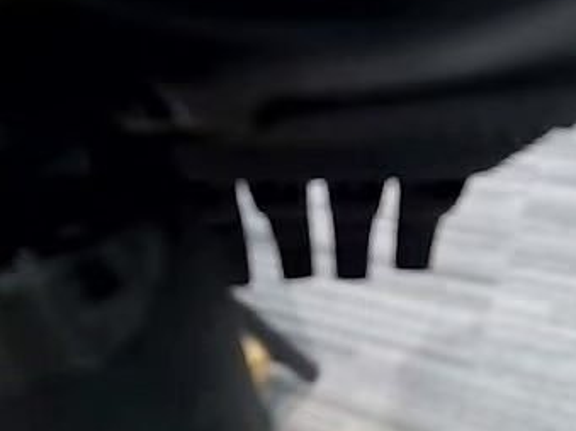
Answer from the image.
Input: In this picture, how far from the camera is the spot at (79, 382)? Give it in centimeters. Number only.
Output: 7.0
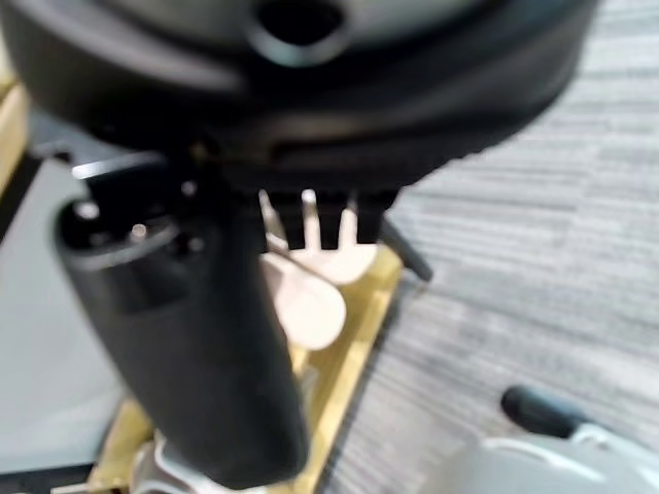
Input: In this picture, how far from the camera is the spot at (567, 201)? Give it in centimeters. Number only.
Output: 55.0
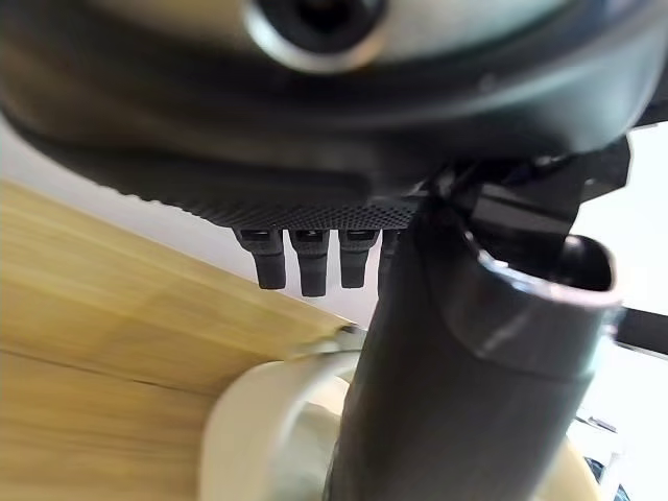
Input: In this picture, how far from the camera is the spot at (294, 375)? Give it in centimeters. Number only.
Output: 16.3
